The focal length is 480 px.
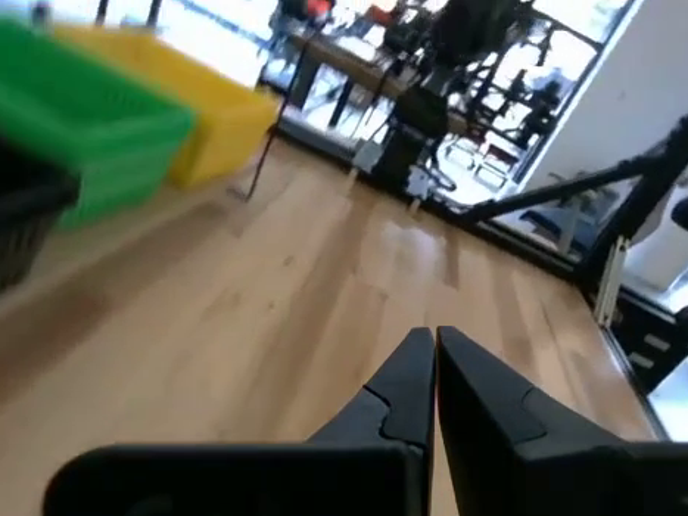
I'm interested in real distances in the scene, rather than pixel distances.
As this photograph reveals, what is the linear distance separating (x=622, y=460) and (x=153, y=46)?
0.52 metres

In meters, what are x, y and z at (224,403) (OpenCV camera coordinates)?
(-0.072, 0.089, 0.297)

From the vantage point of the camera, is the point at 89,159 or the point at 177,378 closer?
the point at 89,159

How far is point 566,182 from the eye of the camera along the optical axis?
0.72 meters

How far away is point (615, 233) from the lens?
2.365 ft

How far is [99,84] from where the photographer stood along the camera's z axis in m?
0.34

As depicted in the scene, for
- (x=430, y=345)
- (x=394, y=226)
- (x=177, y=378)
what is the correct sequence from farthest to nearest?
(x=394, y=226) → (x=177, y=378) → (x=430, y=345)

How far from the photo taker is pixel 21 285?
0.25 m

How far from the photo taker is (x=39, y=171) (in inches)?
9.02

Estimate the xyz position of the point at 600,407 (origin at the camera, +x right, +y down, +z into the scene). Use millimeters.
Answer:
(267, 156, 469)

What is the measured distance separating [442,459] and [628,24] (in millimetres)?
3923

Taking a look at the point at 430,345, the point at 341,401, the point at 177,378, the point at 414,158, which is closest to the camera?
the point at 430,345

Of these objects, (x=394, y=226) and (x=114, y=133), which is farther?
(x=394, y=226)

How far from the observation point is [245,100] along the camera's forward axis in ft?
1.49

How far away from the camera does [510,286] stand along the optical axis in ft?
2.09

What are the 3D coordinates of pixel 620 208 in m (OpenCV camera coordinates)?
(0.435, -0.078, 0.709)

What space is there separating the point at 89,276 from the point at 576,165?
3937mm

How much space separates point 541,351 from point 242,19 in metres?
3.96

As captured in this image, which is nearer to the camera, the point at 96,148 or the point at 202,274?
the point at 96,148

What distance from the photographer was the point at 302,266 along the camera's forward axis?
0.47 metres

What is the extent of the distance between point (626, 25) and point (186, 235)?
3.88m

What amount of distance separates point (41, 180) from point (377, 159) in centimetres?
56.3

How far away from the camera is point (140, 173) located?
1.052ft
